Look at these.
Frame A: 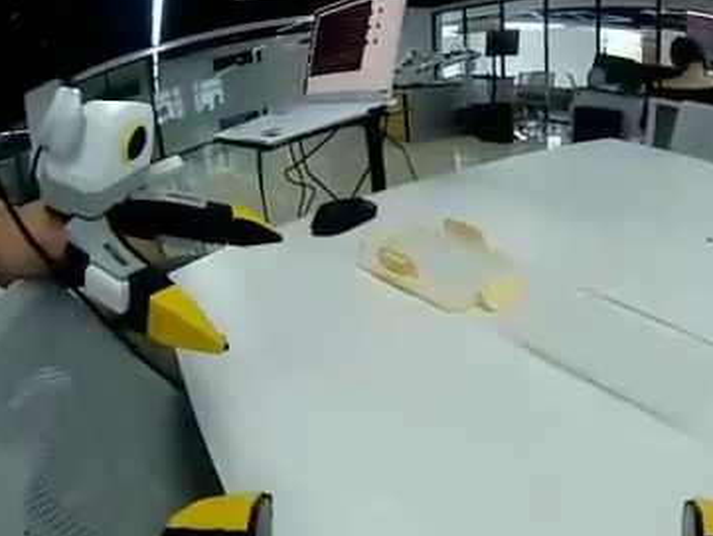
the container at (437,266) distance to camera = 1.4 ft
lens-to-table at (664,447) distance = 0.6 ft
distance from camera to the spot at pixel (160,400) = 1.0 ft
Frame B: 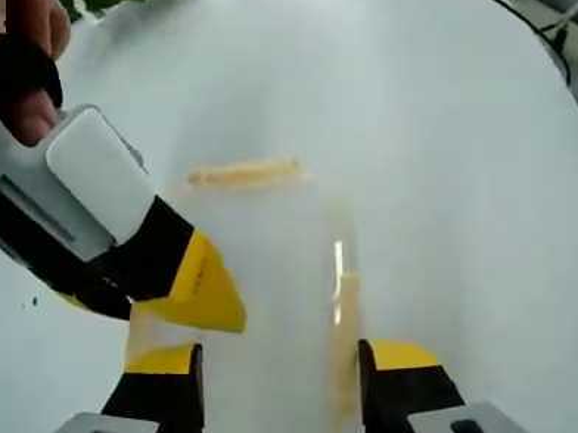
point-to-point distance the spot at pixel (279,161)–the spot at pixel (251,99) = 0.3 ft
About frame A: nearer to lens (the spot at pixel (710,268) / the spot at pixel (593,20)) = the spot at pixel (710,268)
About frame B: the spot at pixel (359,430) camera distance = 0.5 ft
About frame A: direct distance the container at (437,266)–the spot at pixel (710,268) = 1.0 ft
